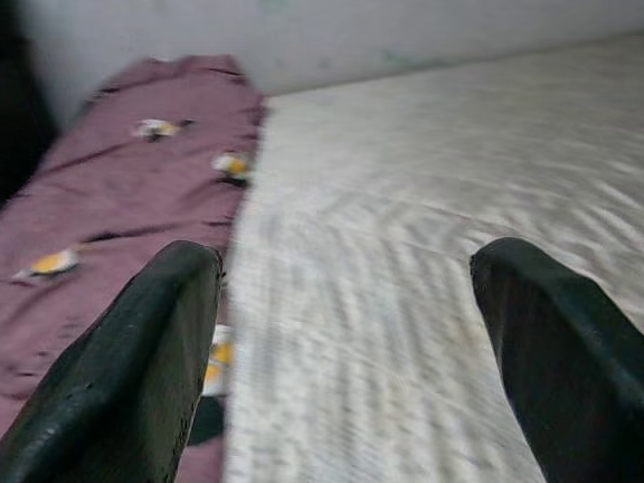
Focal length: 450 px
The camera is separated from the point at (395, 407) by 16 in.
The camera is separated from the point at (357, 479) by 14 in.
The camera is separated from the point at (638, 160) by 27 in.
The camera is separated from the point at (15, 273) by 25 in.
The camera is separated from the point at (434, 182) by 28 in.
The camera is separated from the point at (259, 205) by 29 in.
